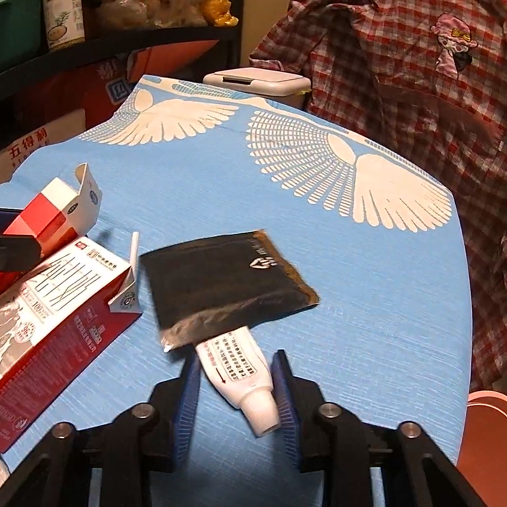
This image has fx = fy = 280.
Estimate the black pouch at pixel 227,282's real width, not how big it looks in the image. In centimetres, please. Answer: Just about 8.4 centimetres.
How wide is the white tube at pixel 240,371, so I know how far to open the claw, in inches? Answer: Something like 0.9 inches.
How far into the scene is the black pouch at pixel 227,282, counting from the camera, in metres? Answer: 0.150 metres, roughly.
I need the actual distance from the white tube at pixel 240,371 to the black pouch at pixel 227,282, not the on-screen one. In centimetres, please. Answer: Around 5.3 centimetres, point to point.
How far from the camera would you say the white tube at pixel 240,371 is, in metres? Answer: Its depth is about 0.117 metres.
